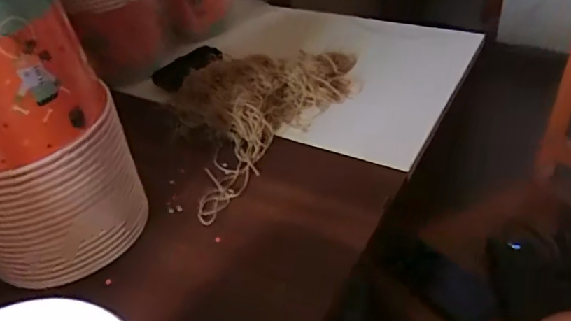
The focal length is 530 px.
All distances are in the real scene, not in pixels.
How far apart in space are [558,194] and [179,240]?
750mm

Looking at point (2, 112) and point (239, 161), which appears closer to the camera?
point (2, 112)

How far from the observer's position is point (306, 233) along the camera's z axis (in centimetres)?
55.7

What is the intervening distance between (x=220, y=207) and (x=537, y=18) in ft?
4.05

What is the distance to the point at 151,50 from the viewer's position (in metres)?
0.82

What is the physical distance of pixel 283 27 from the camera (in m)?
0.95

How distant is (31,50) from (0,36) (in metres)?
0.03

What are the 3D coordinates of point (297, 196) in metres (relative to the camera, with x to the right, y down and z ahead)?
(0.011, 0.039, 0.587)

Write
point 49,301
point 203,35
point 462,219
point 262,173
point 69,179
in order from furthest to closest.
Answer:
1. point 462,219
2. point 203,35
3. point 262,173
4. point 69,179
5. point 49,301

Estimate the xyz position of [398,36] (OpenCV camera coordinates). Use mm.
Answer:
(192, -213, 912)

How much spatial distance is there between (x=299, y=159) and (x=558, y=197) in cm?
60.1

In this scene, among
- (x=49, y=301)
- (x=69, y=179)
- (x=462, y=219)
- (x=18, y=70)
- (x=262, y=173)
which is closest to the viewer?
(x=49, y=301)

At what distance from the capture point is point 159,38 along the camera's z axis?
0.82 m

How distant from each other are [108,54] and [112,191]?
34.5 centimetres

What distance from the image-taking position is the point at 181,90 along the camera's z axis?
74.2 centimetres

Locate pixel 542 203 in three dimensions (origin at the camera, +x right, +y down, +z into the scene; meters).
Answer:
(0.466, 0.075, 1.007)

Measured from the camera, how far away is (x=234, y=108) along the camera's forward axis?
667 millimetres

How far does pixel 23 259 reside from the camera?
0.50 m

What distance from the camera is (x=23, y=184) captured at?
440mm

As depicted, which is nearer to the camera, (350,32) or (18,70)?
(18,70)

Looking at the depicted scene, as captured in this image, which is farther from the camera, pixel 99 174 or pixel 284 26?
pixel 284 26

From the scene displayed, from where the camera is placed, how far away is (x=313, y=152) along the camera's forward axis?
0.65 m

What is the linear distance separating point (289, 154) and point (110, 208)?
9.10 inches
